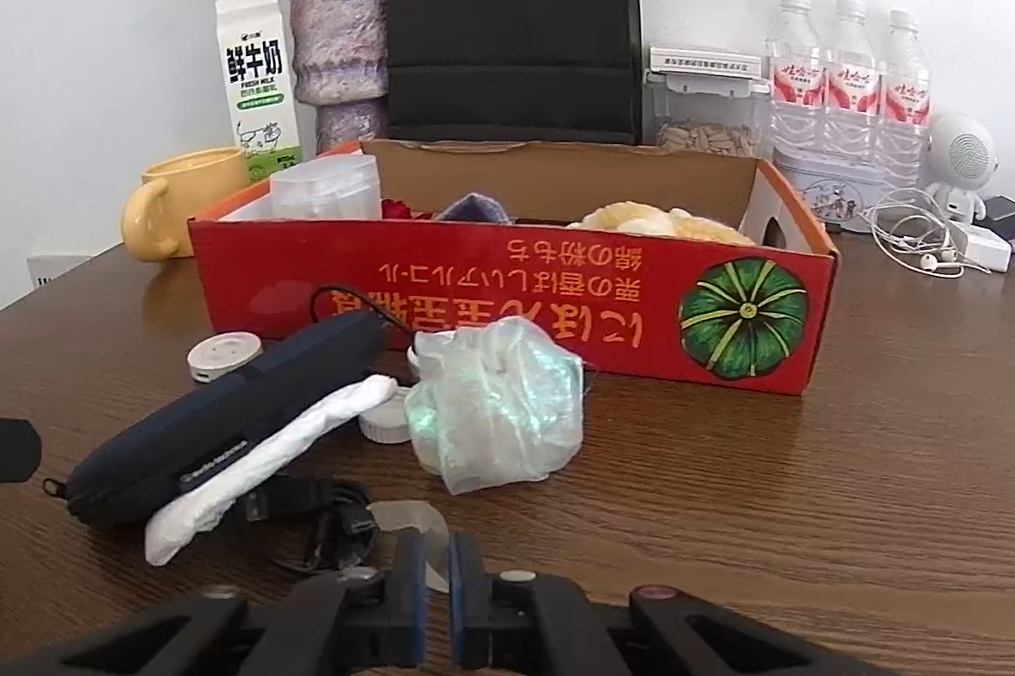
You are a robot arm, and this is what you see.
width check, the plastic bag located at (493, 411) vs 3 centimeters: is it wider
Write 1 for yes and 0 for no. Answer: 1
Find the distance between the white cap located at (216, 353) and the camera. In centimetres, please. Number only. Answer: 32.3
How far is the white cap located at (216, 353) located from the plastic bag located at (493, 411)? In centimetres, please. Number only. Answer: 18.0
